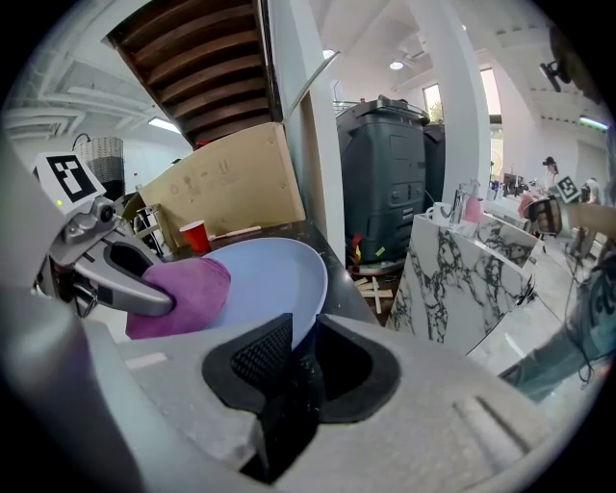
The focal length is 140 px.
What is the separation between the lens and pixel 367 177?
707 millimetres

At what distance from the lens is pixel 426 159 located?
737 mm

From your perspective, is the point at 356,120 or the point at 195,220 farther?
the point at 356,120

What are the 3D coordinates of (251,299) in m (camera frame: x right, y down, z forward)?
(-0.070, 0.072, 0.178)

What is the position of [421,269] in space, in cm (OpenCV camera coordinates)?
(48.9, 10.1, 51.7)

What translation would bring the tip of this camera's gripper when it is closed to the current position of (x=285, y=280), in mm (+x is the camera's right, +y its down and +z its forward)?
(-20, -4, 89)

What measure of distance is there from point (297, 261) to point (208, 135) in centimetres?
248.9

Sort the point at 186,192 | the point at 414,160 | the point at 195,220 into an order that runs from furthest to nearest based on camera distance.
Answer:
the point at 414,160, the point at 195,220, the point at 186,192

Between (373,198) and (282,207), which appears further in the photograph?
(373,198)

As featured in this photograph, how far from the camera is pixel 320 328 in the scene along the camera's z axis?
9.3cm

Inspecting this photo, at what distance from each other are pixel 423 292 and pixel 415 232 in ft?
0.85

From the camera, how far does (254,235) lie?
41.6 centimetres

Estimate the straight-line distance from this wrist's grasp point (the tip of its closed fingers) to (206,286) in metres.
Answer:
0.10

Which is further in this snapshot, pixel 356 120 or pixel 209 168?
pixel 356 120

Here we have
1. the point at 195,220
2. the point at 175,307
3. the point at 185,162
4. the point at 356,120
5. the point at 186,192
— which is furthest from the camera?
the point at 356,120

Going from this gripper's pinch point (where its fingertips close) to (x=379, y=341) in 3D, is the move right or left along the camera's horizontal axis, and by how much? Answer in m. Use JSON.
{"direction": "right", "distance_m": 0.047}

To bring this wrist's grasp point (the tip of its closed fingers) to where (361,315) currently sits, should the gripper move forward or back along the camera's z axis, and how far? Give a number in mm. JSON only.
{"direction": "forward", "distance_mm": 41}

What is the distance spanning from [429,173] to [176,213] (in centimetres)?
141.1

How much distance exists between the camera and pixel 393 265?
2.817ft

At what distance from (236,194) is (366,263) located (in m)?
0.82

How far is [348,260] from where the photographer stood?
95.0 centimetres

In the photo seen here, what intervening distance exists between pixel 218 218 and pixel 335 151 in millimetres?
531

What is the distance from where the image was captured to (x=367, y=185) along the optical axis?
0.72 metres

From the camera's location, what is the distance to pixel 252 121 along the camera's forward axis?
1.58 meters

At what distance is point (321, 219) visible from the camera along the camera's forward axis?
2.508 feet

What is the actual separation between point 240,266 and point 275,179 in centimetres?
26.2

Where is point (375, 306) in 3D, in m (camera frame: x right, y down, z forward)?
(0.410, 0.356, 0.761)
